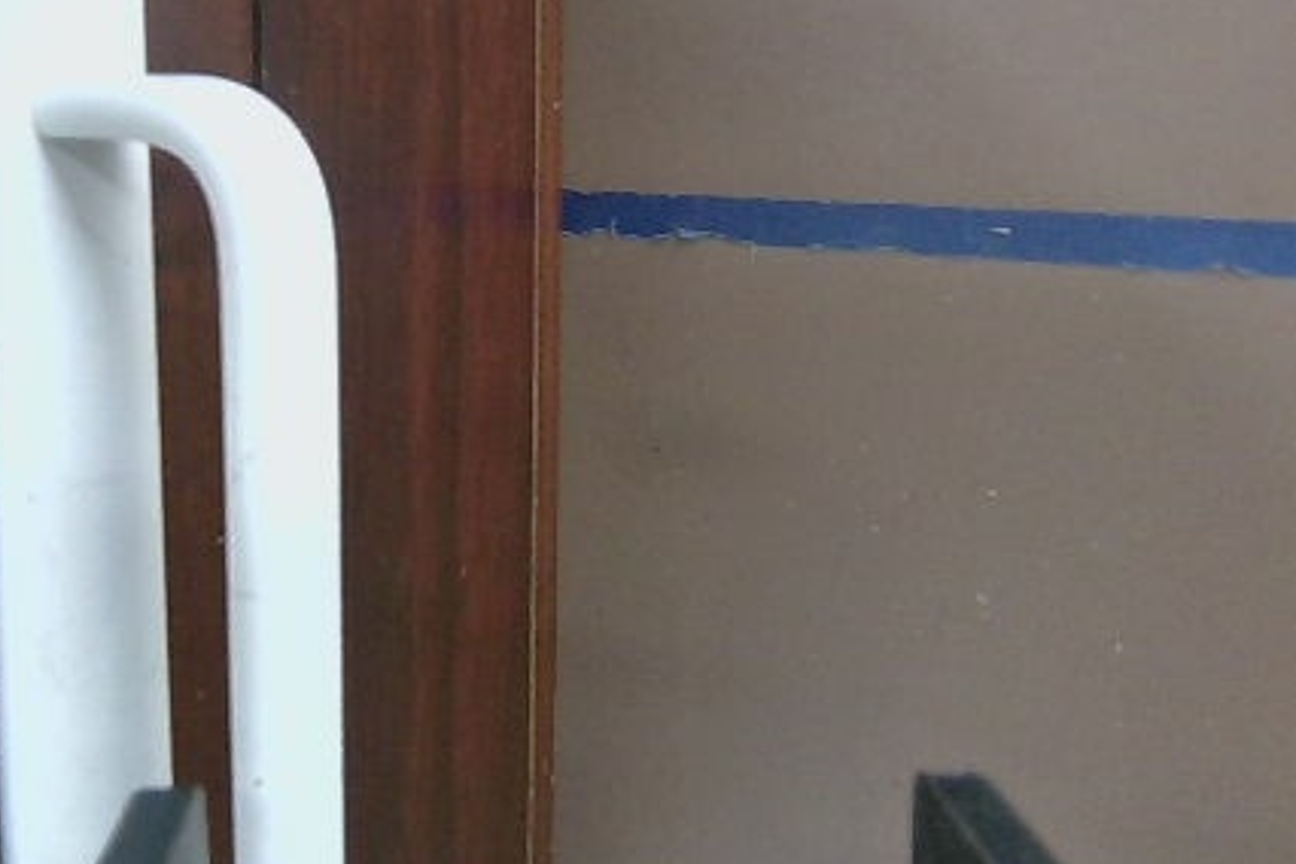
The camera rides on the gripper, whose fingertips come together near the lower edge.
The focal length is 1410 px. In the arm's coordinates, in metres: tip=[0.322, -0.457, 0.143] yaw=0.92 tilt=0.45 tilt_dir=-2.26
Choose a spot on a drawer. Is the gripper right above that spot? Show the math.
Drawer: pixel (397, 196)
Going straight down, the gripper lands at: (817, 535)
Gap right in the image ~ -0.055 m
Gap up in the image ~ 0.072 m
Image right, in the arm's axes = (cos(yaw), sin(yaw)) = (cos(0.92), sin(0.92)) = (0.606, 0.796)
Image up, in the arm's axes = (-sin(yaw), cos(yaw)) = (-0.796, 0.606)
Move = gap right * image right + gap up * image up = -0.055 * (0.606, 0.796) + 0.072 * (-0.796, 0.606) = (-0.091, 0.000) m
Goal = tip + move = (0.322, -0.457) + (-0.091, 0.000) = (0.231, -0.457) m
Distance to move = sqrt((-0.091)**2 + 0.000**2) = 0.091 m
Lined up (within 0.02 m)? 0.091 >= 0.02, so no
